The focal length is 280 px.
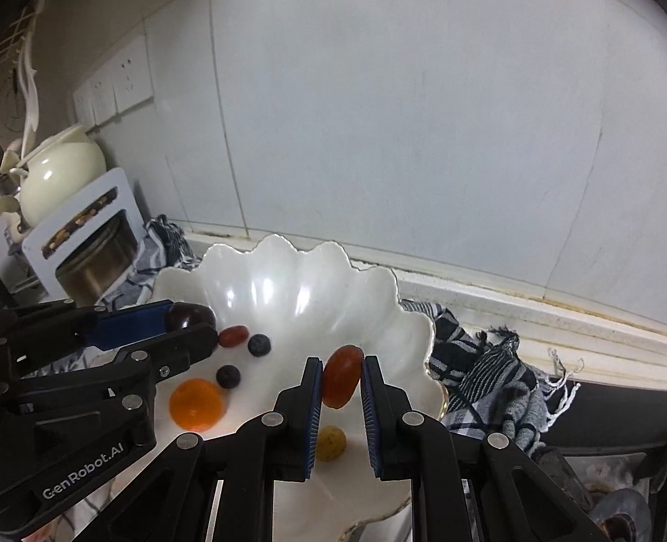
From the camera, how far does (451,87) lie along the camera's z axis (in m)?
0.16

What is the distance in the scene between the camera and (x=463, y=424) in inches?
7.11

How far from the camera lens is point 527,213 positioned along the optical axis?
0.20 metres

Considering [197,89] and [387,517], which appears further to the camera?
[197,89]

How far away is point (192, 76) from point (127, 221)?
0.23 m

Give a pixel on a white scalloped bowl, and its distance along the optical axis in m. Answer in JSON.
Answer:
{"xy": [291, 294], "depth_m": 0.283}

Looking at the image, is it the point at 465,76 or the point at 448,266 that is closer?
the point at 465,76

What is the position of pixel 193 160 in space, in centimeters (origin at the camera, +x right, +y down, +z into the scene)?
(-16.5, -13.2, 28.8)

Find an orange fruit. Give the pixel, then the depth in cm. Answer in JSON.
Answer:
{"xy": [197, 404], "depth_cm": 17.9}

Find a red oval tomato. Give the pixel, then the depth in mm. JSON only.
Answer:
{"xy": [341, 375], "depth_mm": 114}

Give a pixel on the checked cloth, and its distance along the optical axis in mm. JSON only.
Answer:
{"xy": [483, 363], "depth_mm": 204}

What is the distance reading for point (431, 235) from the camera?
0.25 meters

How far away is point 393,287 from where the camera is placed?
23.4 cm

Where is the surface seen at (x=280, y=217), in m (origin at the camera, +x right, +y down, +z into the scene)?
(-0.057, -0.058, 0.299)

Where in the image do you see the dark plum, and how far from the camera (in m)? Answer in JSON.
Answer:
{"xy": [190, 316], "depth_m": 0.132}

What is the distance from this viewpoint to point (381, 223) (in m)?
0.26

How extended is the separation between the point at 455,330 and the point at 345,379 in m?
0.17

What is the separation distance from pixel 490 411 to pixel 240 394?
0.21 meters

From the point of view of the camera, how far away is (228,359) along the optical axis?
0.808 feet

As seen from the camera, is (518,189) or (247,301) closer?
(518,189)

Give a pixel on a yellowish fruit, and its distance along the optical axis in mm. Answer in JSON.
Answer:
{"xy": [330, 442], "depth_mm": 171}

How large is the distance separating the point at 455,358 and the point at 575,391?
14.3cm

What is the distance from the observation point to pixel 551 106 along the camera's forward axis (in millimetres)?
134
